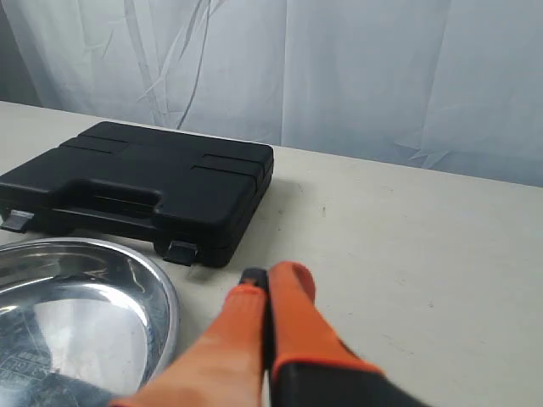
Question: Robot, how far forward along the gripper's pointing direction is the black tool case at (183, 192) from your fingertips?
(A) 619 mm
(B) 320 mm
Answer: B

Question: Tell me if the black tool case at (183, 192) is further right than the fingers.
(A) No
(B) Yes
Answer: A

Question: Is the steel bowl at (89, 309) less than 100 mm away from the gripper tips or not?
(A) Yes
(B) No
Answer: B

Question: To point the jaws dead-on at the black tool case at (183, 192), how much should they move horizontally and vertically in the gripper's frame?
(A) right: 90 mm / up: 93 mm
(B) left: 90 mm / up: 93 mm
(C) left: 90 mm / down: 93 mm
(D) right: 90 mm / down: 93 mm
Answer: C

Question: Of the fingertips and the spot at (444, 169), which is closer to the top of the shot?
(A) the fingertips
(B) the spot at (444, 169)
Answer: B

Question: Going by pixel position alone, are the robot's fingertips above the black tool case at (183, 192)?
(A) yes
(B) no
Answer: B

